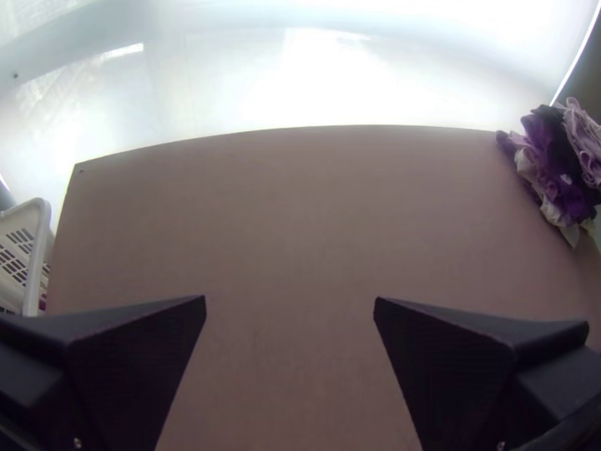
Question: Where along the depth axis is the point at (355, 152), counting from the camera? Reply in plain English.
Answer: Estimated at 49 cm.

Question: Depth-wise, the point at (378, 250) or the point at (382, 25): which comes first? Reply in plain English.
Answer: The point at (378, 250) is closest.

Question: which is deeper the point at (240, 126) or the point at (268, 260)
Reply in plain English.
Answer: the point at (240, 126)

